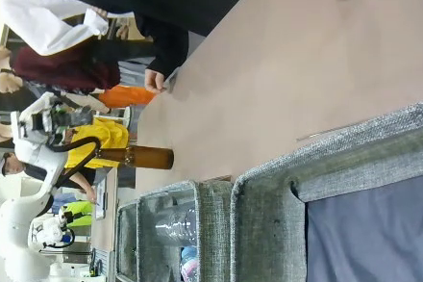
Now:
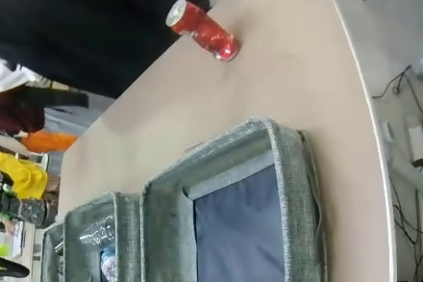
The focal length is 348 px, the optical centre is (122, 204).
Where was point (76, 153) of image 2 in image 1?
[153, 117]
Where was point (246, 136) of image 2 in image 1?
[406, 131]
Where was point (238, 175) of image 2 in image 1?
[377, 179]
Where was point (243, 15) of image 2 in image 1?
out of view
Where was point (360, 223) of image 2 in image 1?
out of view
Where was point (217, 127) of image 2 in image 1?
[339, 96]
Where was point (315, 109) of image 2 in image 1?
out of view
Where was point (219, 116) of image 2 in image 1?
[341, 80]
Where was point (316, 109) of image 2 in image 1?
out of view
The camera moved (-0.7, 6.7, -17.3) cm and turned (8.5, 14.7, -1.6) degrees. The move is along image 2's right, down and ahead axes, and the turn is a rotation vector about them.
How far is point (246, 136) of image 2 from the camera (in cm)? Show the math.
Match in image 1: (406, 131)
Lens distortion: too large to triangulate
Estimated depth ≈ 40.2 cm
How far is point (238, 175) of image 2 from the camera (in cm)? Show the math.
Match in image 1: (377, 179)
Lens distortion: too large to triangulate
Estimated depth ≈ 49.4 cm
